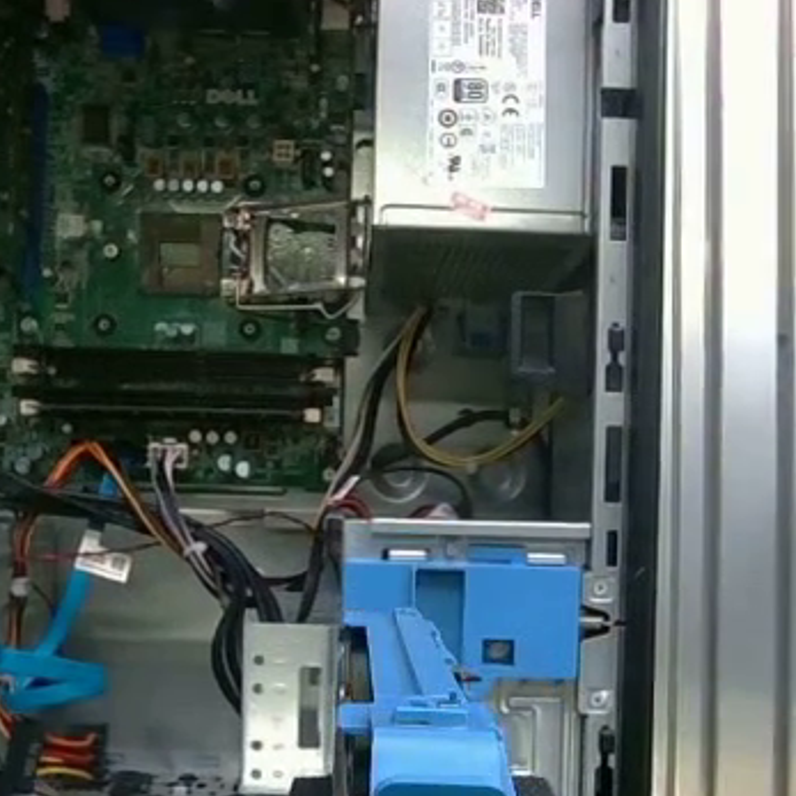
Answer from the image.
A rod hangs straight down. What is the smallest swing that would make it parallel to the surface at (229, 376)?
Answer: 86 deg
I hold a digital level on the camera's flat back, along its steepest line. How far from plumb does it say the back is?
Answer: 82 deg
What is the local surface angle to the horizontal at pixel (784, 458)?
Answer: 0 deg
